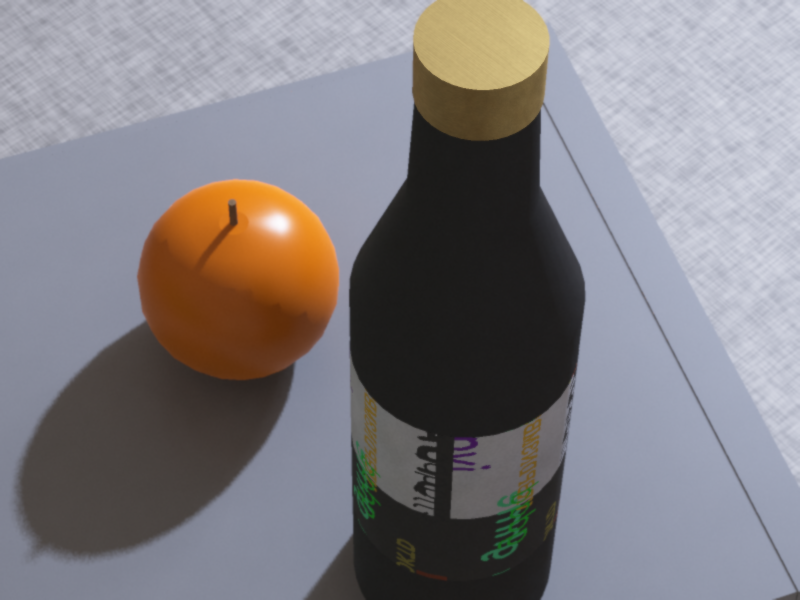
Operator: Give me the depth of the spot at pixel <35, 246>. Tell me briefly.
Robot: Approximately 0.744 m.
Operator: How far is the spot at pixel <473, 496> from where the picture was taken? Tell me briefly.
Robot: 0.588 m from the camera.
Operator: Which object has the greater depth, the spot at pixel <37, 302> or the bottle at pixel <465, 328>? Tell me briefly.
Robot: The spot at pixel <37, 302> is deeper.
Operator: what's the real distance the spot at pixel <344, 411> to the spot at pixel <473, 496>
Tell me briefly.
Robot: They're about 0.125 m apart.
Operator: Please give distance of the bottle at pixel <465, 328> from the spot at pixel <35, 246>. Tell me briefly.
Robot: About 0.250 m apart.
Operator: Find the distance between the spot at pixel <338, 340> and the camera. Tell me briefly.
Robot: I'd estimate 0.722 m.
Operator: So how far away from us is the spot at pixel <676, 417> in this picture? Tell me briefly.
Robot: About 0.706 m.
